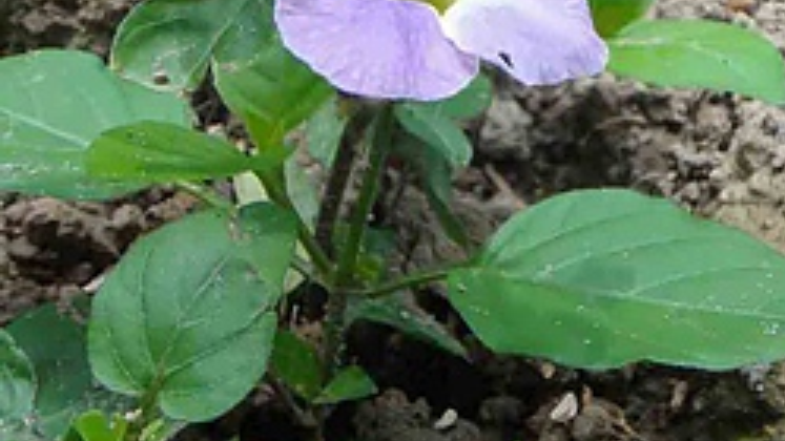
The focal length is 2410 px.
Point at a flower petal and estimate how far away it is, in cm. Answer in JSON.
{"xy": [373, 42], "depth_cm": 19.3}
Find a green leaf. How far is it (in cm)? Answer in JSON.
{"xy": [641, 288], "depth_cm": 22.0}
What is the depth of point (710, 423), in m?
0.245
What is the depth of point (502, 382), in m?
0.253
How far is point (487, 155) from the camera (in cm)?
27.5
